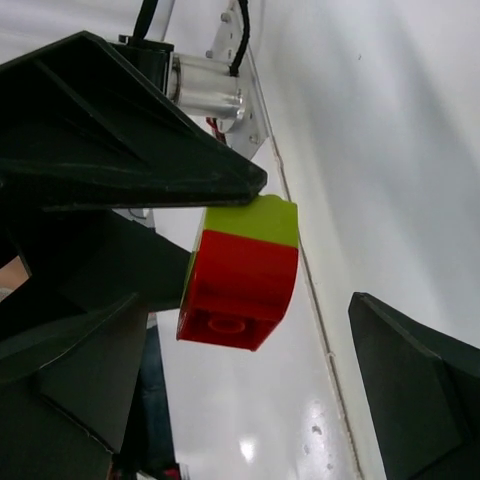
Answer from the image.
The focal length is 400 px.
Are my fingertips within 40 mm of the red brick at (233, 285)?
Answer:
yes
